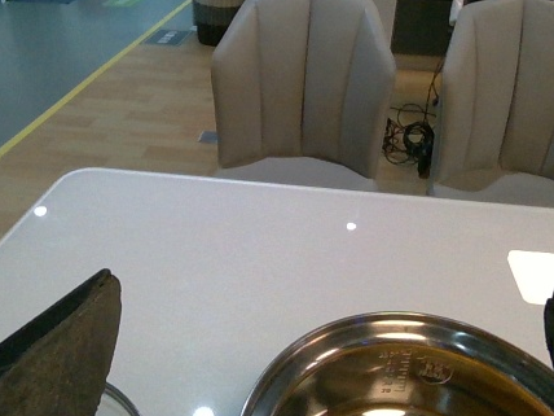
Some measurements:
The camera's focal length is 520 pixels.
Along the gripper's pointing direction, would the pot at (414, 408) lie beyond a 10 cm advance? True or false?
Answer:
True
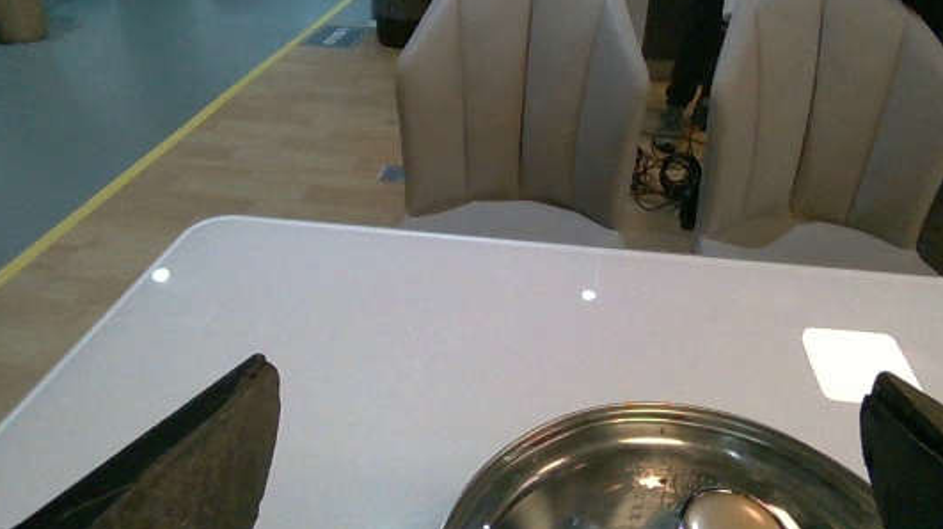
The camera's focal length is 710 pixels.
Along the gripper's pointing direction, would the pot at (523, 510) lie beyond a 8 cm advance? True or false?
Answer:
True
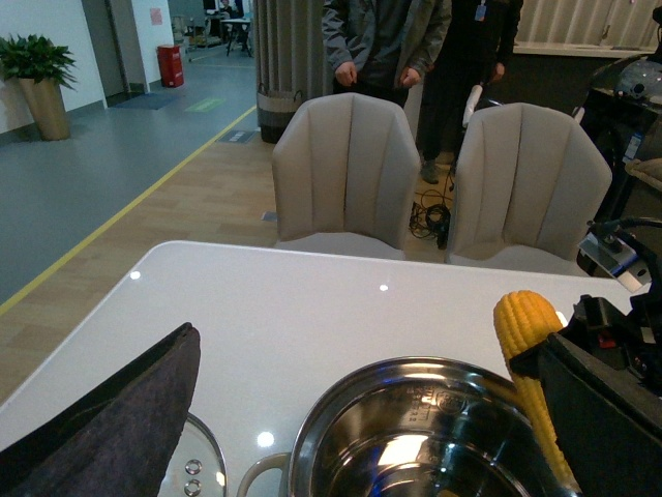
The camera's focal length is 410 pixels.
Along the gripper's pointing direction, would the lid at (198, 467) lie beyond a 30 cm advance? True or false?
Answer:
False
